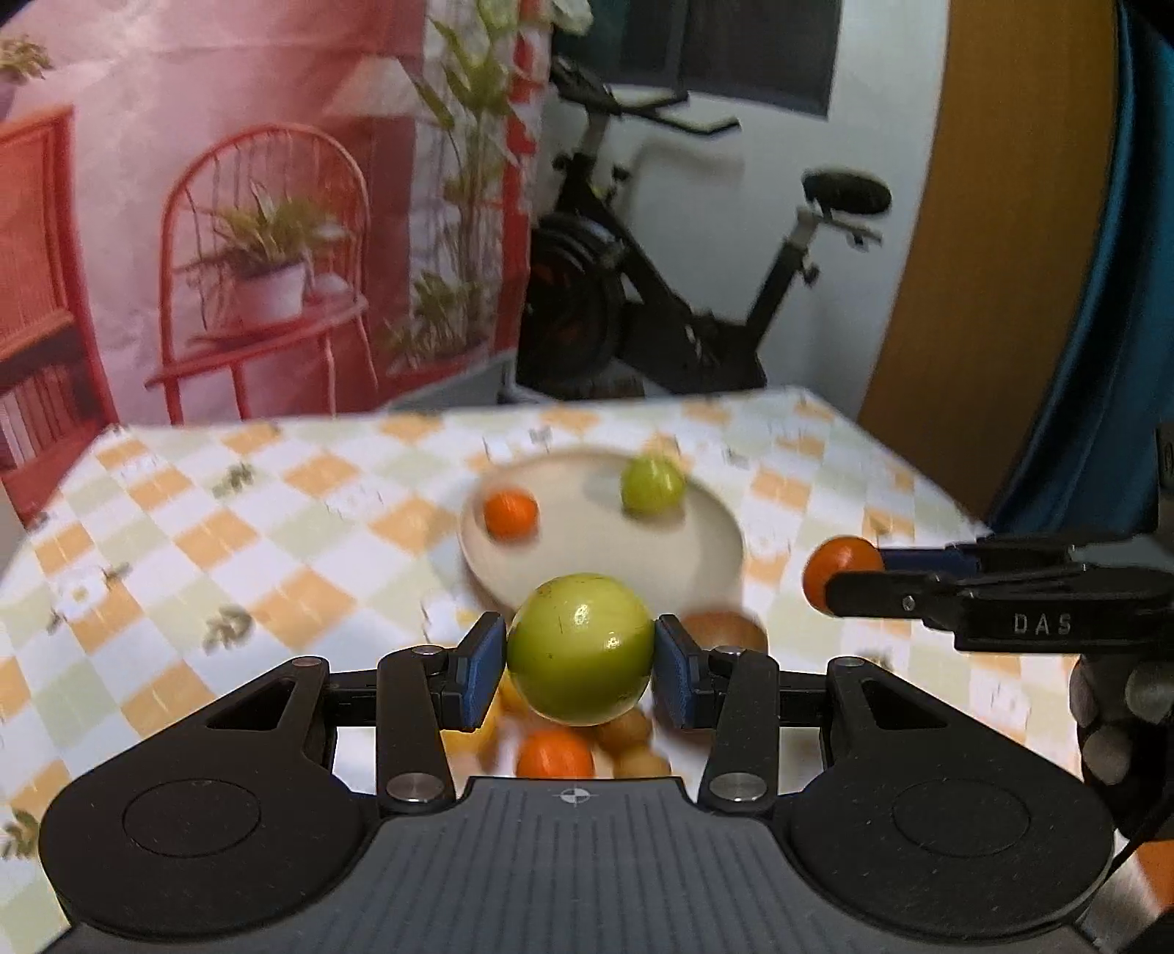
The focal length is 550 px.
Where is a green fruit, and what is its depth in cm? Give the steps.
Location: (580, 634)
Endpoints: (580, 574), (580, 725)
Size in the image = 725 - 574 = 151 px
Physical size ≈ 4.1 cm
Distance from the camera = focal length · physical size / size in the image = 550 · 4.1 / 151 = 14.9 cm
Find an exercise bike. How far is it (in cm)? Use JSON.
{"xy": [601, 303], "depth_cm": 135.7}
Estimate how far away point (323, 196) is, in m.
0.760
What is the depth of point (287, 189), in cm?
69.1
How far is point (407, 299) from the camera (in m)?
1.047
